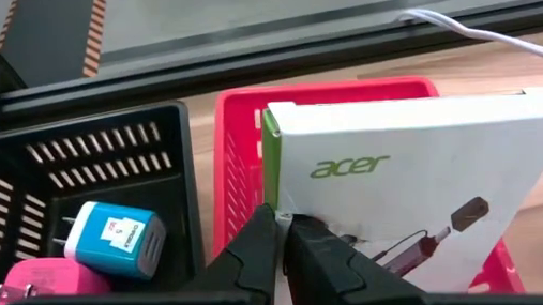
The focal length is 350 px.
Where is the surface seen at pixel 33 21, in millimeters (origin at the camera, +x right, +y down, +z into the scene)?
(-1138, -626, 1585)

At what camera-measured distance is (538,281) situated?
190mm

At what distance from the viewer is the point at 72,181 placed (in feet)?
0.682

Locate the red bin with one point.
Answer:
[243, 169]

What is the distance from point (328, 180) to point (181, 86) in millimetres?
192

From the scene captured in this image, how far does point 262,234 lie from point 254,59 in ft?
0.652

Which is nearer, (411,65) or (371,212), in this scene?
(371,212)

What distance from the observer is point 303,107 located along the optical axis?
91 millimetres

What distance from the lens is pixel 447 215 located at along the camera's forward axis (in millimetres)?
110

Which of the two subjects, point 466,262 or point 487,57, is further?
point 487,57

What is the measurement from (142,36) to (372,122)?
168.4 cm

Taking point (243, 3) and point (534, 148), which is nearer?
point (534, 148)

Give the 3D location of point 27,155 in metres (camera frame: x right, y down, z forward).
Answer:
(-0.140, 0.002, 0.187)

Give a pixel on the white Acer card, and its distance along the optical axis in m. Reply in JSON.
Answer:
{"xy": [406, 184], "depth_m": 0.099}

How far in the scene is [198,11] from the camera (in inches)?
64.86

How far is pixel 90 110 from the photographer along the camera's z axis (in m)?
0.251

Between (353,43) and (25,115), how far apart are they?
0.811 feet

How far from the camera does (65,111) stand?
0.248 meters

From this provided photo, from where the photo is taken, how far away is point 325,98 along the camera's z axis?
18.5 cm
